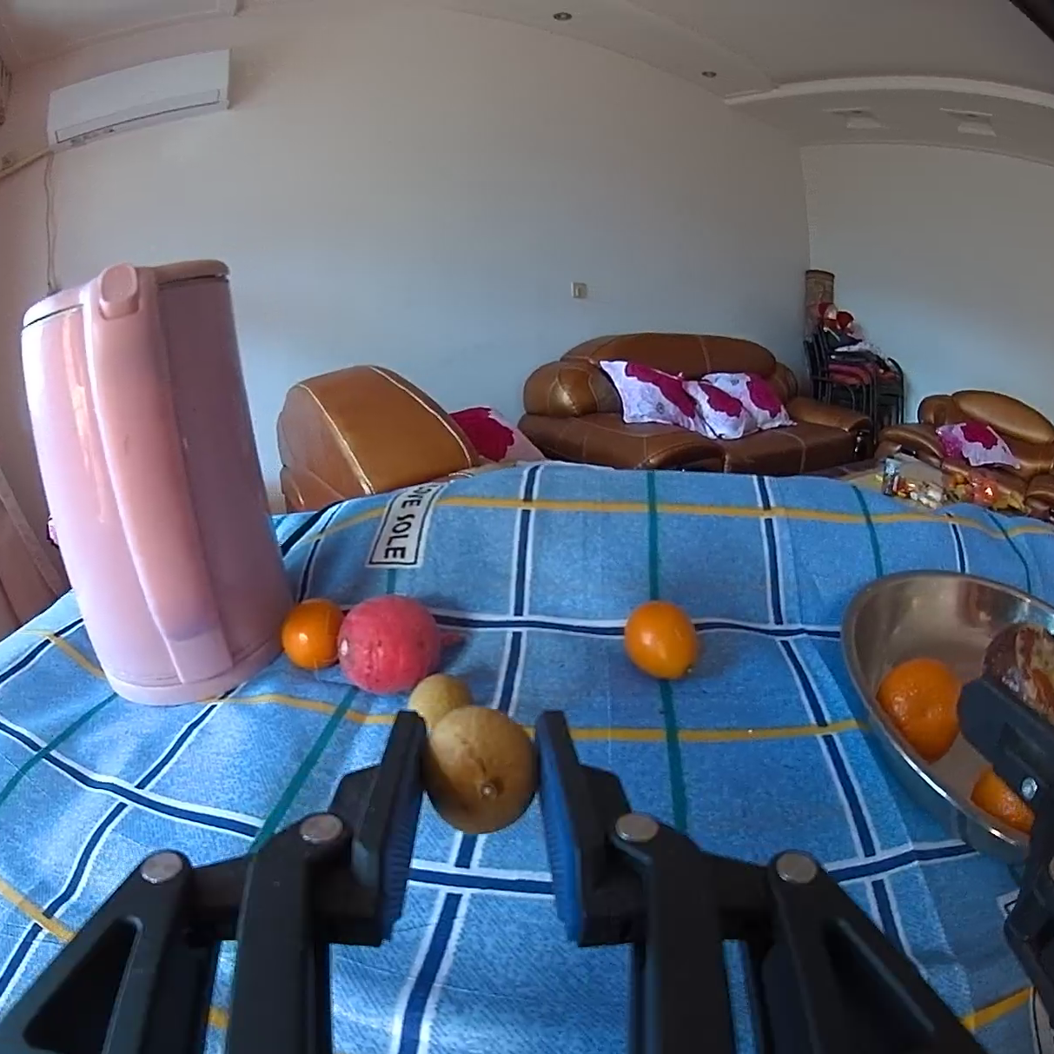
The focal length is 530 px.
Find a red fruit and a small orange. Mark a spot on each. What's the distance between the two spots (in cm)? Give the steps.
Red fruit: pixel (390, 641), depth ~ 24.3 cm
Small orange: pixel (660, 637), depth ~ 24.6 cm
Difference across the image ~ 12.8 cm
Depth difference = 24.6 - 24.3 = 0.3 cm
Straight-line distance = sqrt(difference across the image**2 + depth difference**2) = sqrt(12.8**2 + 0.3**2) = 12.8 cm
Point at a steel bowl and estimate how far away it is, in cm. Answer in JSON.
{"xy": [902, 617], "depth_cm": 24.4}
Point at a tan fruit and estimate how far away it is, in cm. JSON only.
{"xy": [477, 766], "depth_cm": 10.2}
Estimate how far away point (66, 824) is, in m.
0.174
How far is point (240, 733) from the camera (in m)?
0.230
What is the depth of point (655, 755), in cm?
21.2
